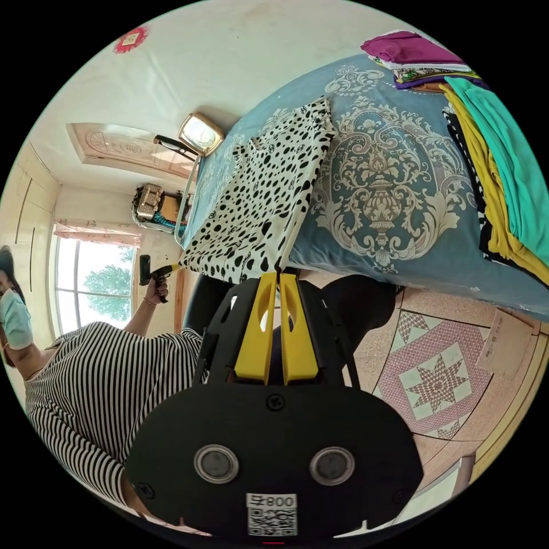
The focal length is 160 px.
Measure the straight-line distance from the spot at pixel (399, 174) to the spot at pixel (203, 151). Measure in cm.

203.3 cm

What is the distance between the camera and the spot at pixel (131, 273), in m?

3.189 m

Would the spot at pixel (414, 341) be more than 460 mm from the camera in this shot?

yes

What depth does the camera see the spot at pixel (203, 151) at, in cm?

140.3 cm

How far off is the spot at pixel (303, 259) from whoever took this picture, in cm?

52.7 cm

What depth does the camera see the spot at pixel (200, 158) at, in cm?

148.3 cm

